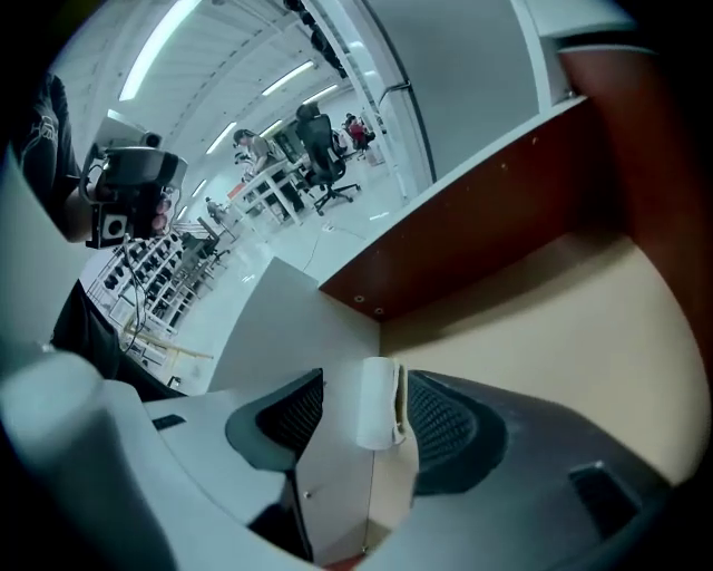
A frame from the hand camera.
Operator: Between pixel column 340, row 355 and pixel column 490, row 370, which is further from where the shot was taken?
A) pixel column 490, row 370
B) pixel column 340, row 355
Robot: B
Operator: What distance separates pixel column 370, row 284 from the camera?
A) 6.7 inches
B) 17.9 inches
C) 10.9 inches
D) 29.4 inches
Robot: A
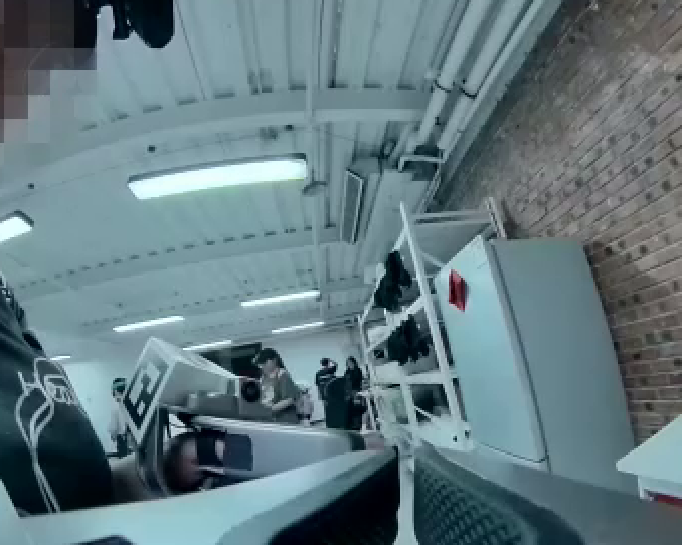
Operator: Between pixel column 646, row 371 and pixel column 131, row 326, which is further from where the shot was taken?
A) pixel column 131, row 326
B) pixel column 646, row 371
Robot: A
Operator: What distance separates pixel column 236, row 63 from the camera?
A) 116.5 inches
B) 68.2 inches
Robot: B
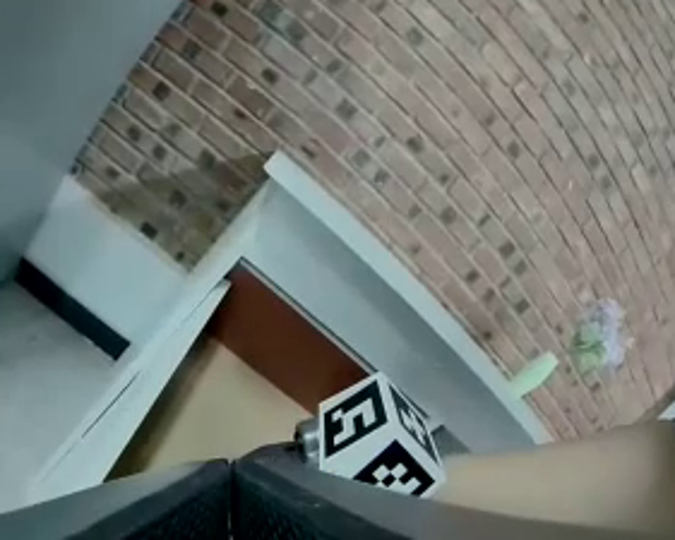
Operator: Between pixel column 301, row 150 and pixel column 375, row 474, which is further from where the shot was taken?
A) pixel column 301, row 150
B) pixel column 375, row 474
Robot: A
Operator: What distance separates pixel column 164, row 195 from the camera?
A) 54.9 inches
B) 33.3 inches
C) 12.3 inches
D) 20.2 inches
Robot: B
